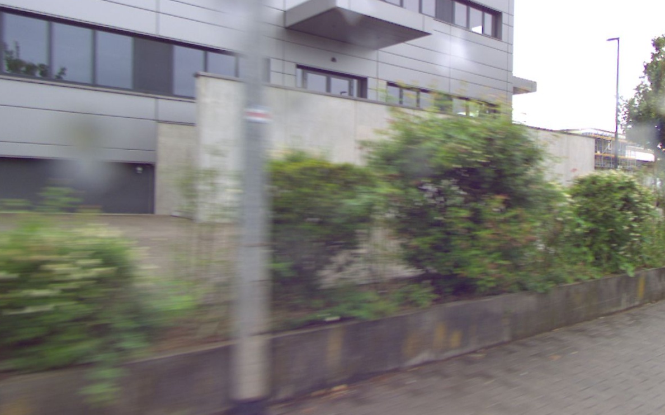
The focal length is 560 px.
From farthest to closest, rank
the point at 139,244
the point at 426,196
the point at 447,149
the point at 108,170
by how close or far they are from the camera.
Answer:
the point at 108,170, the point at 426,196, the point at 447,149, the point at 139,244

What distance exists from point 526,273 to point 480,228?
1119mm

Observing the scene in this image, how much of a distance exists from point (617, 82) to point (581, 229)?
33.8ft

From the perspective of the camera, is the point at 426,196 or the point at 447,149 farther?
the point at 426,196

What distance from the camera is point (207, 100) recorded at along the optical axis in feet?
42.6

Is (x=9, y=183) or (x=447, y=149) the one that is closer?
(x=447, y=149)

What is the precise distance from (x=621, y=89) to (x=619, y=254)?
495 inches

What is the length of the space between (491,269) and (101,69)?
90.0 ft

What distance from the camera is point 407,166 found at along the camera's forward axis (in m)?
4.82

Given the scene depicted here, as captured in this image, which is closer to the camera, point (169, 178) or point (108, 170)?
point (169, 178)

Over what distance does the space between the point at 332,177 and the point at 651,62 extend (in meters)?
14.1

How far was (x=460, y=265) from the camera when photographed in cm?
462

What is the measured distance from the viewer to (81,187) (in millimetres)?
3165

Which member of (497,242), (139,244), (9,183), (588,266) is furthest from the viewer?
(9,183)

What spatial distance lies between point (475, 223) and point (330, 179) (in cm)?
135

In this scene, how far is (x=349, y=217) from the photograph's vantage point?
392 centimetres

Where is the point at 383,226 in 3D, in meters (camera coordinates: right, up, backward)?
(0.42, -0.15, -4.50)

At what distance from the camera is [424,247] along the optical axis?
4.94 m

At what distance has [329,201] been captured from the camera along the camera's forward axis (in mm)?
3842

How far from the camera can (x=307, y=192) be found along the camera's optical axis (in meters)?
3.78

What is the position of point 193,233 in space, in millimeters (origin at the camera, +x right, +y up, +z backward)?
(-882, -155, -3586)

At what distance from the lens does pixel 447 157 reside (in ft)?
14.7

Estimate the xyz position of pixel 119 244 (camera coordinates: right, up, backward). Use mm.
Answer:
(-1172, -195, -3141)
